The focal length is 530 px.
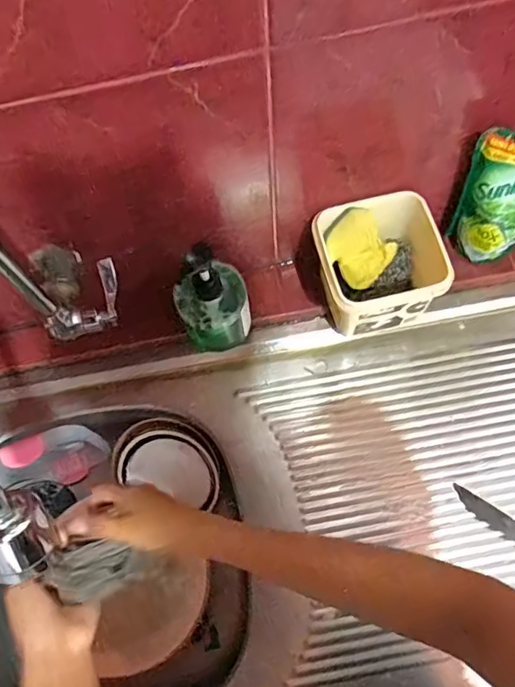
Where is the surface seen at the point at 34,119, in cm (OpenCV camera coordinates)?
(-17.8, -17.6, 45.6)

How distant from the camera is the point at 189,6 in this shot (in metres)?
0.381

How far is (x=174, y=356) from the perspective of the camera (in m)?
0.676

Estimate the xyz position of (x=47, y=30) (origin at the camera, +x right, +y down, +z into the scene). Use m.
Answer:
(-0.136, -0.201, 0.378)

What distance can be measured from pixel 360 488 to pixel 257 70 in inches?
16.90

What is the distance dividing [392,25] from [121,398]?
483 mm

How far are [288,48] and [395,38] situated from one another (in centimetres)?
9.0

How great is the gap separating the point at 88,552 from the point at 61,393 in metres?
0.280

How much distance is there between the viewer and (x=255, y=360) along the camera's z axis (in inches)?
26.19

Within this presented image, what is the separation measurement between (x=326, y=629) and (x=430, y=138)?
0.523 metres

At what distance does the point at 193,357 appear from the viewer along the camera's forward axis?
0.672 metres

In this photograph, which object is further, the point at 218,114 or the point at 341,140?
the point at 341,140

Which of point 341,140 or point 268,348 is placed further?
point 268,348

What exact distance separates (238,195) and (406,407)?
32.0 cm

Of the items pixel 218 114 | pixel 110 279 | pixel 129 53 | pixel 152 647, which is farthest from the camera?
pixel 152 647

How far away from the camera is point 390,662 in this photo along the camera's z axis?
504mm

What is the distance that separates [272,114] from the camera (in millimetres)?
477

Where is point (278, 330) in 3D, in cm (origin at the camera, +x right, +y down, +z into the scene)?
(2.7, -1.4, 67.4)

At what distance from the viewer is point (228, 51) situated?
41.7 cm

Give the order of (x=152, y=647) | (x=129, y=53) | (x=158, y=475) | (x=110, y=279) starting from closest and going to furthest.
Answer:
(x=129, y=53) < (x=110, y=279) < (x=152, y=647) < (x=158, y=475)

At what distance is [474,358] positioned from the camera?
2.229 ft

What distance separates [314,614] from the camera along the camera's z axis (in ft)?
1.773

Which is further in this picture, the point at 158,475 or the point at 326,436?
the point at 158,475
